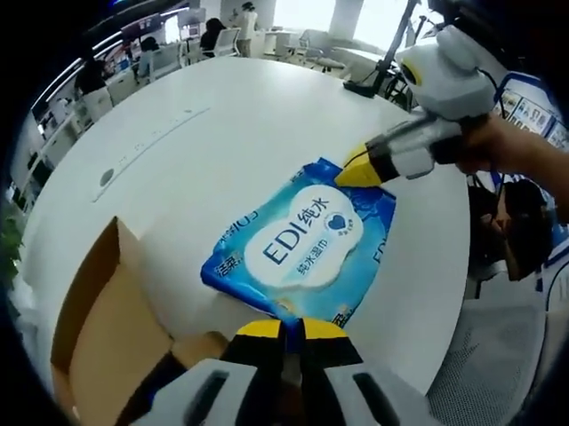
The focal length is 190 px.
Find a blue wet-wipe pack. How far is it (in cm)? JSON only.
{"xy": [300, 256], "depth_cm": 14.1}
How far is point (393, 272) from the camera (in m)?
0.189
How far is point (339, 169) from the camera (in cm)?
18.2
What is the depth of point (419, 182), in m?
0.266
